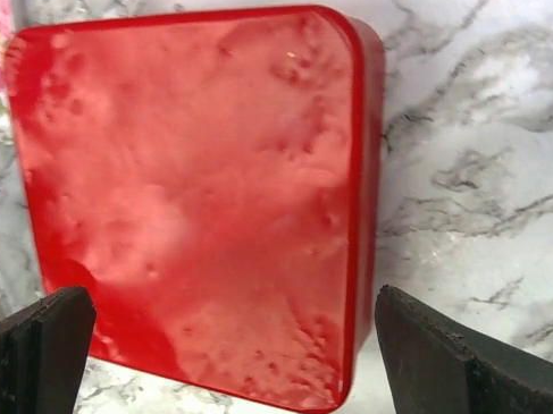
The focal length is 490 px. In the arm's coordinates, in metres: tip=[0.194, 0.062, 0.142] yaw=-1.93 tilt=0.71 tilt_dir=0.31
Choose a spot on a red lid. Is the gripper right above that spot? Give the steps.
Red lid: at (198, 116)
Spot straight below the gripper: (314, 233)
Gap right in the image ≈ -0.053 m
Gap up in the image ≈ 0.046 m
Image right, in the arm's axes = (cos(yaw), sin(yaw)) = (cos(-1.93), sin(-1.93)) = (-0.352, -0.936)
Image up, in the arm's axes = (-sin(yaw), cos(yaw)) = (0.936, -0.352)
Move = gap right × image right + gap up × image up = -0.053 × (-0.352, -0.936) + 0.046 × (0.936, -0.352) = (0.062, 0.033) m
New position = tip + move = (0.194, 0.062) + (0.062, 0.033) = (0.256, 0.095) m
Length of the move = √(0.062² + 0.033²) = 0.070 m
Lined up (within 0.02 m)? 0.070 ≥ 0.02, so no
